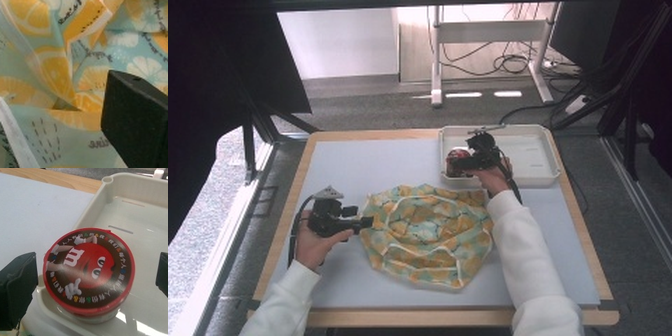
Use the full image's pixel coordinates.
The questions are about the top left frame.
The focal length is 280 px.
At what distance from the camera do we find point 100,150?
12.2cm

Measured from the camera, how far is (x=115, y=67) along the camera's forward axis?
0.211 m

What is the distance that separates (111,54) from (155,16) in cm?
5.5

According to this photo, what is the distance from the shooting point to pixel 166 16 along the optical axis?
0.248m

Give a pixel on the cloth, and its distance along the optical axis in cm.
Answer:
(96,58), 19.7 cm

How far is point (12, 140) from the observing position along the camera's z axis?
103 mm

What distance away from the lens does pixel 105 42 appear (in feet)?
0.717

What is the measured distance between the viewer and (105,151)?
0.123m

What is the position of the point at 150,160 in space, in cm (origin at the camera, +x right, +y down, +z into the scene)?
(1.9, 2.3, 8.9)

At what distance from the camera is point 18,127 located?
105 mm

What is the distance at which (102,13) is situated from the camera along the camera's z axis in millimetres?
155

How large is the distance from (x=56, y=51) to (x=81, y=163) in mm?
50

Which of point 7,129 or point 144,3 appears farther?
point 144,3

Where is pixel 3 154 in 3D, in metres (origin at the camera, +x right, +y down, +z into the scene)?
(-0.038, 0.034, 0.130)

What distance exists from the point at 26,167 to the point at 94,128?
0.117 feet

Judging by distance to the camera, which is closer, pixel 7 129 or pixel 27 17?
pixel 7 129

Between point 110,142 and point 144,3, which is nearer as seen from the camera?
point 110,142
